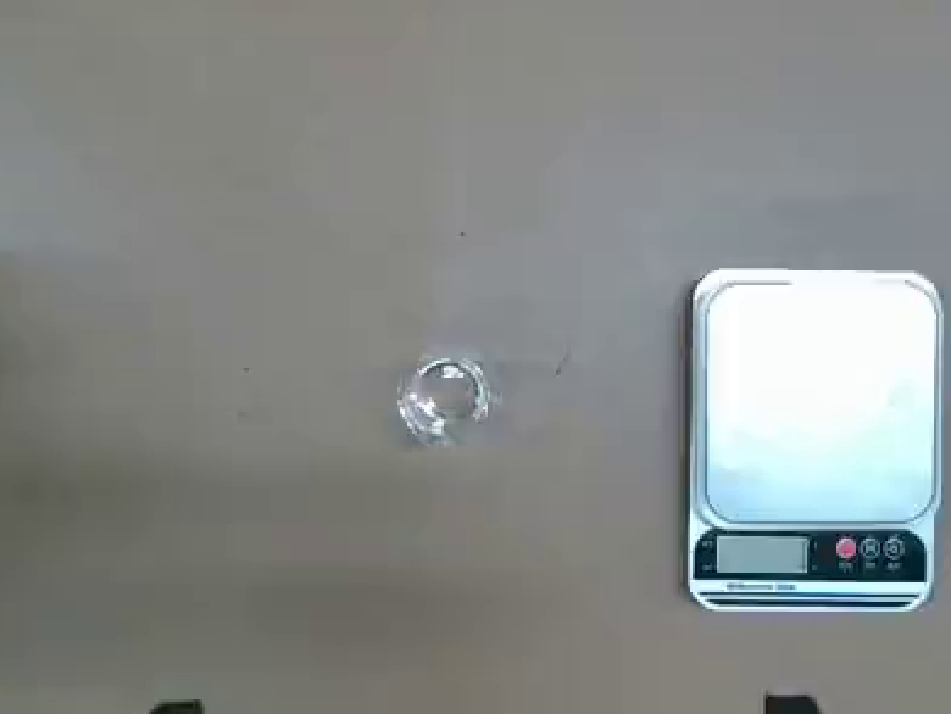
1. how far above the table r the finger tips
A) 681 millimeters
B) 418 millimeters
B)
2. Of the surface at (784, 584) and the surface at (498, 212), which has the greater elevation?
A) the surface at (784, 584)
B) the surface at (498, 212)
A)
